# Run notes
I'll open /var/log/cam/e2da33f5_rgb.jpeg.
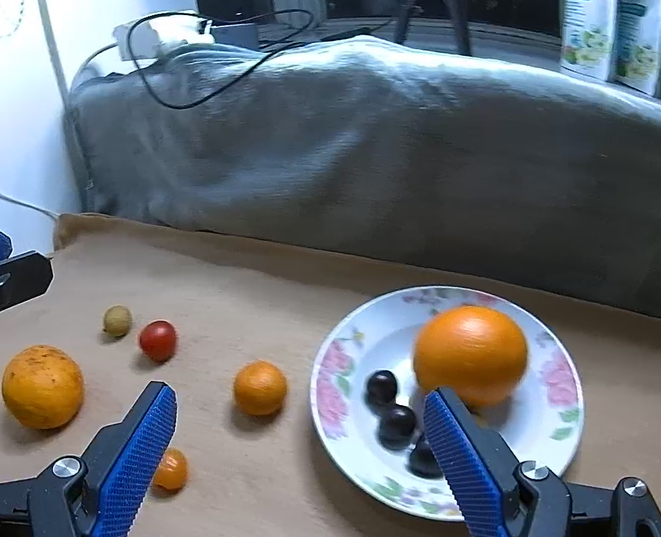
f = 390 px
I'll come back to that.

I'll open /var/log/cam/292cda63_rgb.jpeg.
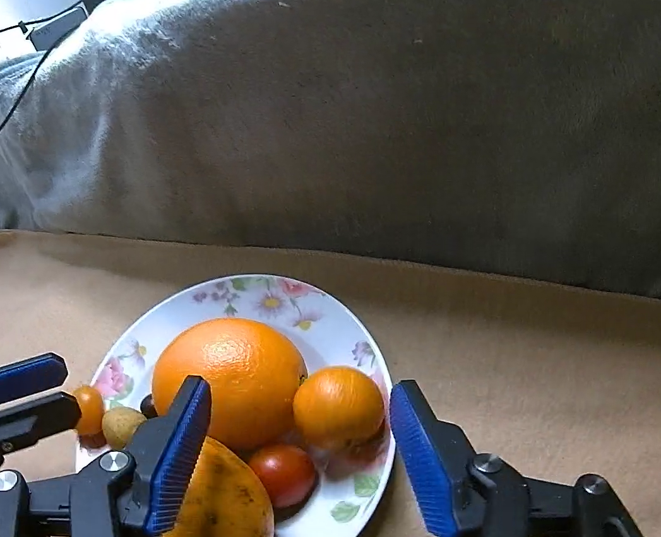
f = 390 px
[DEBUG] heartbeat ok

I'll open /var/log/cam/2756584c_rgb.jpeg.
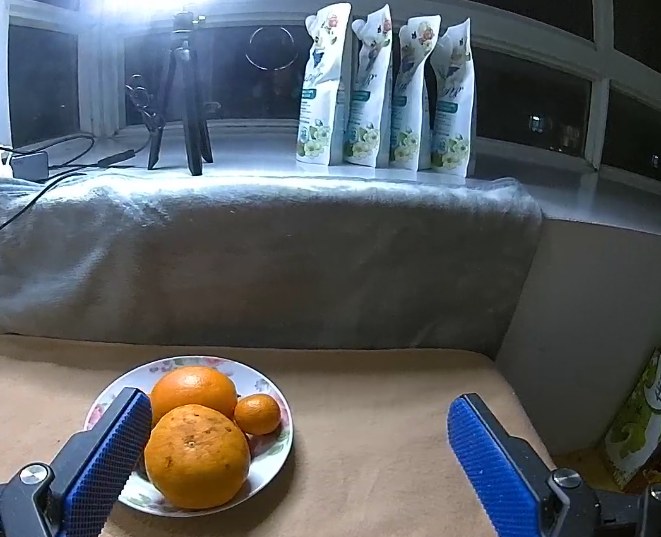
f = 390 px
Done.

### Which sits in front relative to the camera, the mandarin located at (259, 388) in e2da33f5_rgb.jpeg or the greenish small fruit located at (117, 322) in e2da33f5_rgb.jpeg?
The mandarin.

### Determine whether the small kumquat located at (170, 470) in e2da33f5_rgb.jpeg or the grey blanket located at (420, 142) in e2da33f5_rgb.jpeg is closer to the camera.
The small kumquat.

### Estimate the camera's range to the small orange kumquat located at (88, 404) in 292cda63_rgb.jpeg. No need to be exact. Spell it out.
Seventeen centimetres.

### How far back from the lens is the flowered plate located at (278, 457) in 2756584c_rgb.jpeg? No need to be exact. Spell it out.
Twenty-seven centimetres.

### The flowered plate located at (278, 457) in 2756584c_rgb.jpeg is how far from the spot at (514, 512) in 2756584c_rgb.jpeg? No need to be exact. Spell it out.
Twenty-three centimetres.

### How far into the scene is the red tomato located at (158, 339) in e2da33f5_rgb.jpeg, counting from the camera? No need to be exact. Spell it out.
Twenty-eight centimetres.

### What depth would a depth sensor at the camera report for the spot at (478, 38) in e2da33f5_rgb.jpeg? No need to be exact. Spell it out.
Seventy-seven centimetres.

